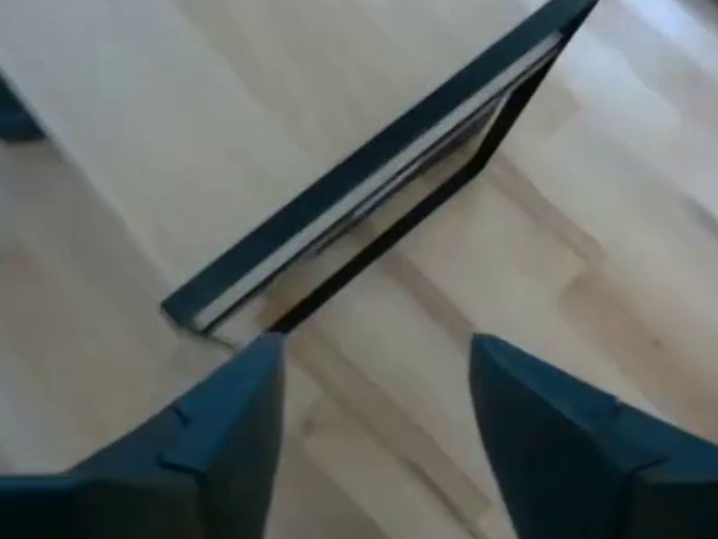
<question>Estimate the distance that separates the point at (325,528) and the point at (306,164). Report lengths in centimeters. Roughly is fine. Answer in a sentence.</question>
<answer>Going straight from the point at (325,528) to the point at (306,164) covers 23cm.</answer>
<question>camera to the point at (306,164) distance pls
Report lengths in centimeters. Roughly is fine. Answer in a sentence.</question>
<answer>The distance from the camera to the point at (306,164) is 22cm.</answer>
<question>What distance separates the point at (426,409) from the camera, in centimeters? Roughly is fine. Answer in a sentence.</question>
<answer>The depth of the point at (426,409) is 35cm.</answer>
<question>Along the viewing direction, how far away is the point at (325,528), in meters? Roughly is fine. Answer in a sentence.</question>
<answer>From the lens, the point at (325,528) is about 0.33m away.</answer>
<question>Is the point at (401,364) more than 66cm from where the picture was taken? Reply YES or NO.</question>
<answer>NO</answer>
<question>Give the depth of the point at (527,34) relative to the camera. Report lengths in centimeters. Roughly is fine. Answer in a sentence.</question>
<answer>In this image, the depth of the point at (527,34) is roughly 21cm.</answer>
